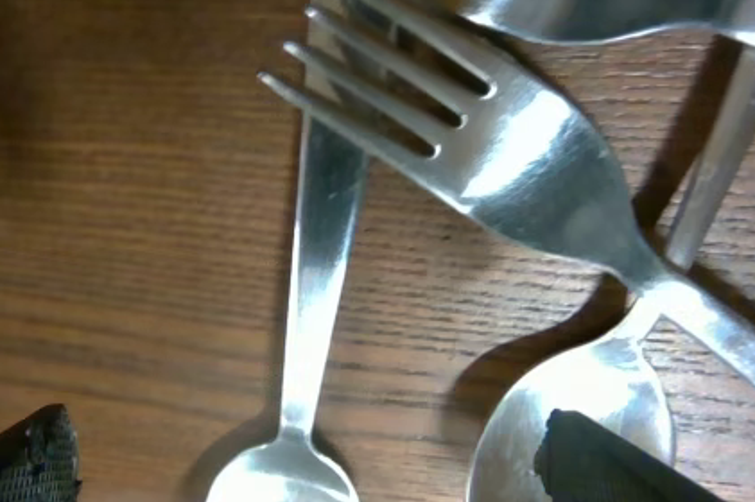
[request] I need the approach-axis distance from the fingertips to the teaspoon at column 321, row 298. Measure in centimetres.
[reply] 3.2
